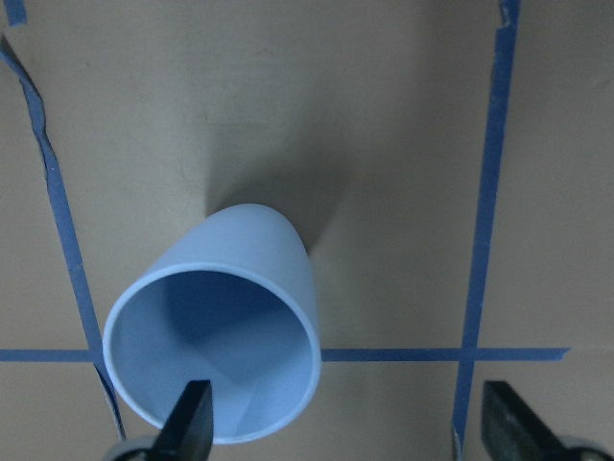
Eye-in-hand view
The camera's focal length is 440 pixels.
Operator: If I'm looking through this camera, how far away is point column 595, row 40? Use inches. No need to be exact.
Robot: 8
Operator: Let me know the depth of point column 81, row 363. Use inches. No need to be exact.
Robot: 12
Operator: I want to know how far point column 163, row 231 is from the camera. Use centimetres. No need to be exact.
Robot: 26
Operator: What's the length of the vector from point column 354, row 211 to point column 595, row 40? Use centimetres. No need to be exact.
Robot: 14
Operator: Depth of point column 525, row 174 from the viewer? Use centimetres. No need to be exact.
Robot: 24
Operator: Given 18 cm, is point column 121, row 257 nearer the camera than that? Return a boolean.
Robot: false
